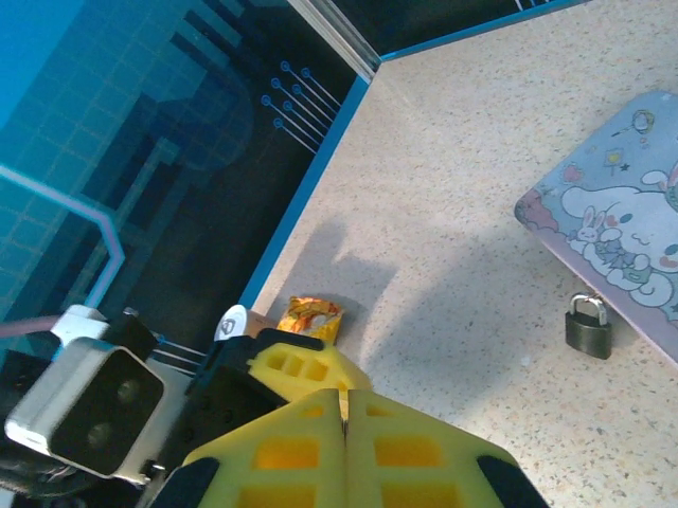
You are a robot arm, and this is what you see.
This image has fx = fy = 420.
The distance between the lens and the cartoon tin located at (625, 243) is 10.3 in.
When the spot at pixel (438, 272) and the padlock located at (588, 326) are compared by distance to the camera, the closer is the padlock located at (588, 326).
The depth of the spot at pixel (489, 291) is 15.7 in.
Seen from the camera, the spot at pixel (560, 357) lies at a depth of 13.0 in.
